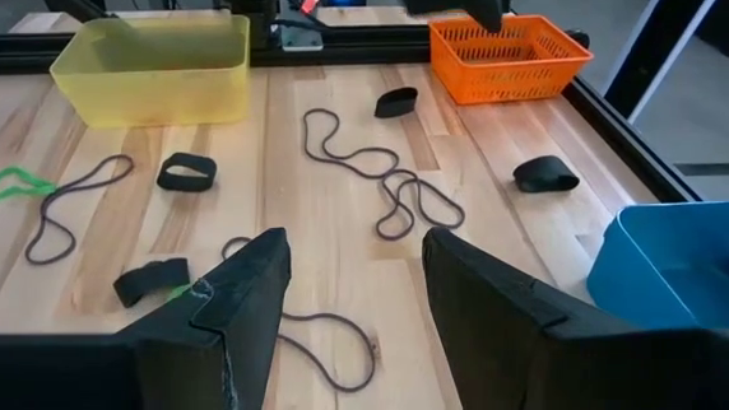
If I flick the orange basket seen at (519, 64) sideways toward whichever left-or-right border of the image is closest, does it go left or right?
right
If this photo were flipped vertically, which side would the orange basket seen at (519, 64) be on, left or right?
right
